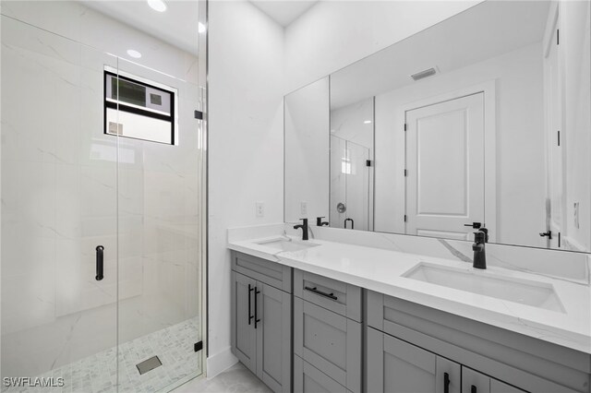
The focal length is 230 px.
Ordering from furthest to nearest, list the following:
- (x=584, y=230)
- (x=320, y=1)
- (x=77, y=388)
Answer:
(x=320, y=1) → (x=77, y=388) → (x=584, y=230)

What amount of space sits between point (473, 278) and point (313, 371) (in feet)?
2.93

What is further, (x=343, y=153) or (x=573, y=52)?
(x=343, y=153)

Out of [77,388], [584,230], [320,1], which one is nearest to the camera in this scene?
[584,230]

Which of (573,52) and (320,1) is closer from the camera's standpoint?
(573,52)

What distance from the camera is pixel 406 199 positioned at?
4.78 ft

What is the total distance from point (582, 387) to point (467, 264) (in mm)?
615

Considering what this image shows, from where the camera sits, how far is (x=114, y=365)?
4.84ft

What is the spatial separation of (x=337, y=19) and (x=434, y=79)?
3.13 feet

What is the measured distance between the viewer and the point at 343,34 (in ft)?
5.82

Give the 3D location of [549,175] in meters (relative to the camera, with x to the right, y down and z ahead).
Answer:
(1.11, -0.09, 1.03)

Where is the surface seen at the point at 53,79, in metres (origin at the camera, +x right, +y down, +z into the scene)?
(-1.39, -0.67, 1.35)

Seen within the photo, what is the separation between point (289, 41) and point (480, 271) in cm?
229

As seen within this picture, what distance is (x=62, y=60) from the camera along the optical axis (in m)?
1.36

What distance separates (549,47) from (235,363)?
8.45 ft

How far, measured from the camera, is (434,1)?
4.47 ft

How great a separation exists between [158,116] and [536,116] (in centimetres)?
214

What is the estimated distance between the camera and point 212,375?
1637 millimetres

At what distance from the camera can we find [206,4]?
66.8 inches

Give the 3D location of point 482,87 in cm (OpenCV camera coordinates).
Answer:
(94, -55, 118)

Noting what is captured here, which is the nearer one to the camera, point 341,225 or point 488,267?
point 488,267

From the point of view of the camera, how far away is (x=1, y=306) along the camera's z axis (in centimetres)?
124

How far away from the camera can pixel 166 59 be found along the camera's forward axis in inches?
65.0
